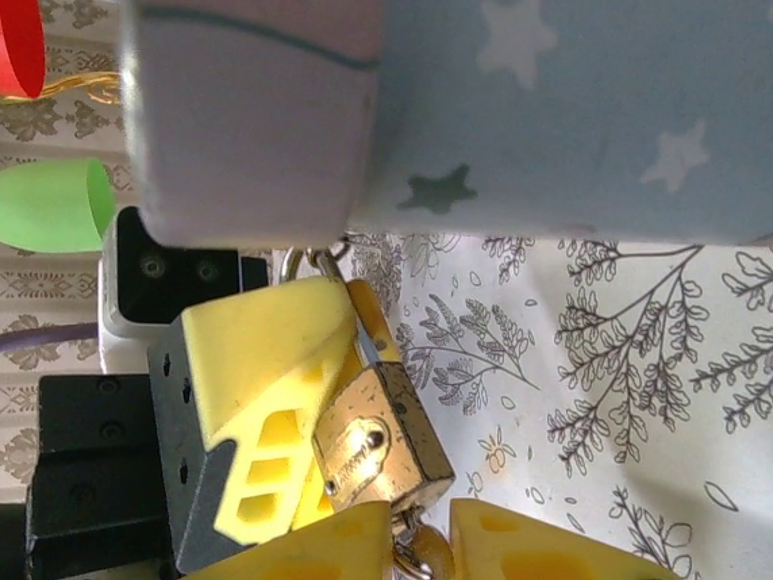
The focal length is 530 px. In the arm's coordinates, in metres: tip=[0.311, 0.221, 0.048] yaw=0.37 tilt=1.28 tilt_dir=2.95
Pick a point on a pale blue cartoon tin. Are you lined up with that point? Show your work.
Pale blue cartoon tin: pixel (587, 108)
Where the gripper would land if it went straight down: (590, 504)
Error right in the image ≈ 0.058 m
Error up in the image ≈ 0.047 m
Image right, in the arm's axes = (cos(yaw), sin(yaw)) = (cos(0.37), sin(0.37)) = (0.932, 0.362)
Image up, in the arm's axes = (-sin(yaw), cos(yaw)) = (-0.362, 0.932)
Move = error right × image right + error up × image up = 0.058 × (0.932, 0.362) + 0.047 × (-0.362, 0.932) = (0.037, 0.065) m
Goal = tip + move = (0.311, 0.221) + (0.037, 0.065) = (0.348, 0.286) m
Distance to move = √(0.037² + 0.065²) = 0.075 m
Lined up (within 0.02 m)? 0.075 ≥ 0.02, so no
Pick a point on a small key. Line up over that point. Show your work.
Small key: pixel (415, 567)
Where the gripper would land if it went straight down: (590, 504)
Error right in the image ≈ -0.005 m
Error up in the image ≈ -0.010 m
Image right, in the arm's axes = (cos(yaw), sin(yaw)) = (cos(0.37), sin(0.37)) = (0.932, 0.362)
Image up, in the arm's axes = (-sin(yaw), cos(yaw)) = (-0.362, 0.932)
Move = error right × image right + error up × image up = -0.005 × (0.932, 0.362) + (-0.010) × (-0.362, 0.932) = (-0.001, -0.011) m
Goal = tip + move = (0.311, 0.221) + (-0.001, -0.011) = (0.310, 0.210) m
Distance to move = √((-0.001)² + (-0.011)²) = 0.011 m
Lined up before the move (within 0.02 m)? 0.011 < 0.02, so yes
